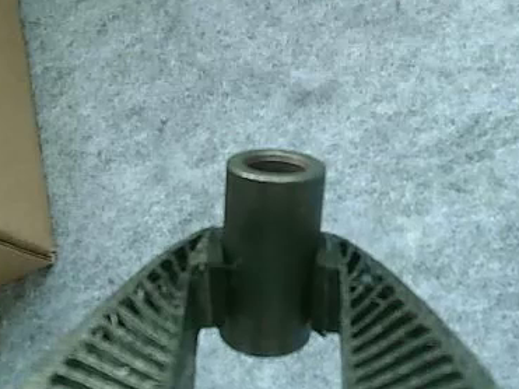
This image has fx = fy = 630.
The upright black sleeve located at (274,196) measures 17 mm across.
The range from the camera to the upright black sleeve located at (274,196) is 109 mm.
